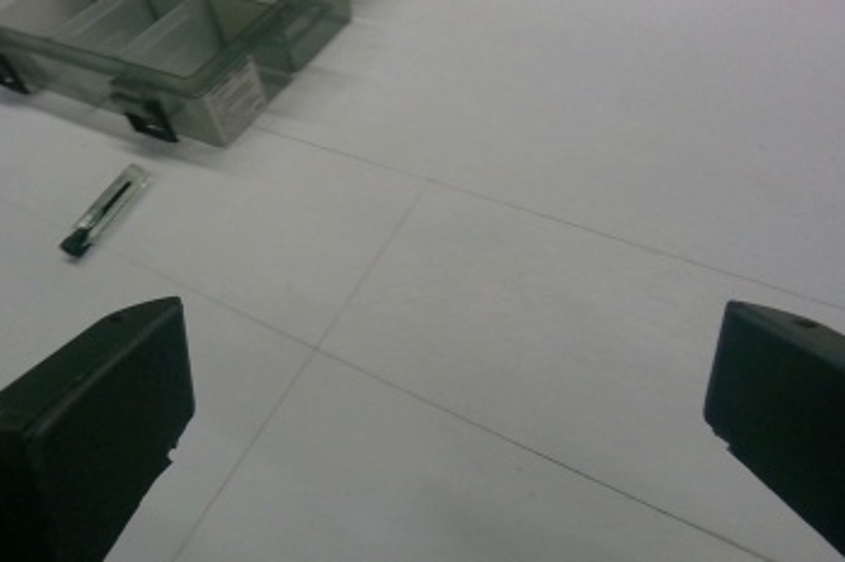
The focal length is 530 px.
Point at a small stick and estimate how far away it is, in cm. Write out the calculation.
Location: (107, 211)
Opposite edges: (63, 252), (144, 171)
Apparent span = √((144 - 63)² + (252 - 171)²) = 115 px
Physical span ≈ 5.3 cm
Depth = focal length · physical span / apparent span = 530 · 5.3 / 115 = 24.4 cm
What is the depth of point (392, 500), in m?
0.163
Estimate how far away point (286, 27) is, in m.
0.260
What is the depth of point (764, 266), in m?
0.197
